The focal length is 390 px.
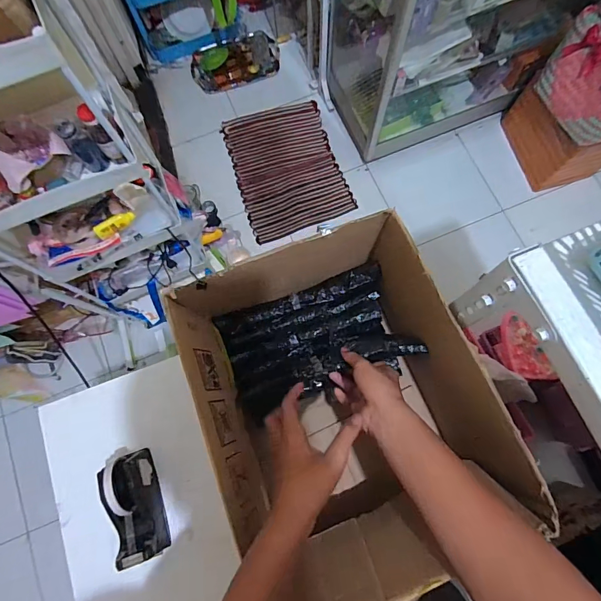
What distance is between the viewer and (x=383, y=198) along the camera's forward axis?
5.118ft

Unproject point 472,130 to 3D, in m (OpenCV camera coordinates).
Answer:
(0.662, -0.656, 1.518)

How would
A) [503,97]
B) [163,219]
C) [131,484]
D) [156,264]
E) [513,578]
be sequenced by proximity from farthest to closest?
1. [503,97]
2. [156,264]
3. [163,219]
4. [131,484]
5. [513,578]

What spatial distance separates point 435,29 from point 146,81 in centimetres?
121.7

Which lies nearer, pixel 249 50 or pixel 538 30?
pixel 538 30

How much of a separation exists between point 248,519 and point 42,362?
1.232 metres

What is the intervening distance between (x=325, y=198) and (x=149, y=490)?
3.950ft

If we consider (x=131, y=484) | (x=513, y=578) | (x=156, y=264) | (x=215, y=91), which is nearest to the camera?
(x=513, y=578)

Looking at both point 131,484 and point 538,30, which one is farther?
point 538,30

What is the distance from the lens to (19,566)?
1253mm

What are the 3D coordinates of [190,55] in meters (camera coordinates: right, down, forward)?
(-0.468, -1.043, 1.672)

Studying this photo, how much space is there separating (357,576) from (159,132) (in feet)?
5.578

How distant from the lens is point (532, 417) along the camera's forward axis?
67.2 cm

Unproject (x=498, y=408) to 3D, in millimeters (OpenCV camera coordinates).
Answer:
(219, 120, 436)

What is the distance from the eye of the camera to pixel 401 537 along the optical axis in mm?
473

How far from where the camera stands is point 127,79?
1.619m

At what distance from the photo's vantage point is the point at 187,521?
656mm

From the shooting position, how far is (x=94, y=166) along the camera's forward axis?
73.9cm

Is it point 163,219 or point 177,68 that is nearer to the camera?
point 163,219

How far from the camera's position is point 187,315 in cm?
52.0

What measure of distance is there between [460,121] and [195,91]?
108.0 centimetres

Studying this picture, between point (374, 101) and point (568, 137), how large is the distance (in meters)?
0.629

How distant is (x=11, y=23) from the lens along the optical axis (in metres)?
0.471
